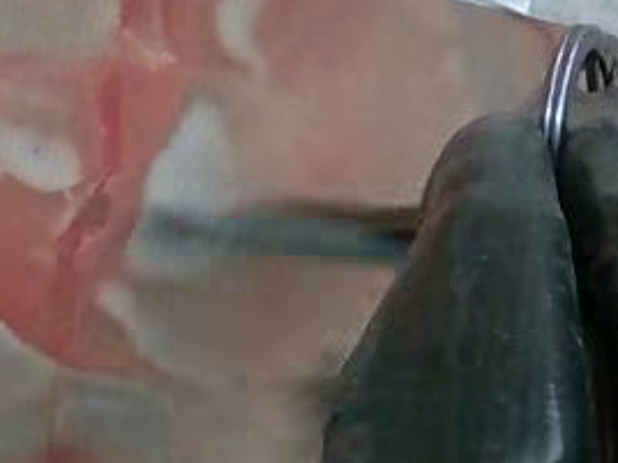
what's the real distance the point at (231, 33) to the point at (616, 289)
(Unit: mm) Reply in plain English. Just about 108 mm.
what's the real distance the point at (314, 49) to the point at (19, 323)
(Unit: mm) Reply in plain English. Just about 71 mm.
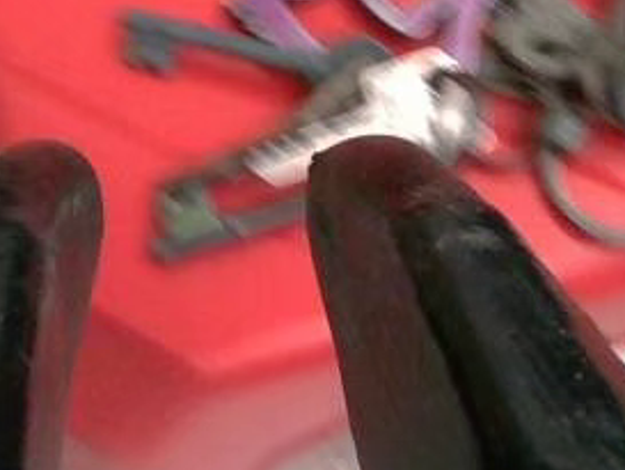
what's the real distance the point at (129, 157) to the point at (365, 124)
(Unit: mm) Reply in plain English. Just about 55 mm.
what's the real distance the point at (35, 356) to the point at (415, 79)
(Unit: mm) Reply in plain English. Just about 162 mm.
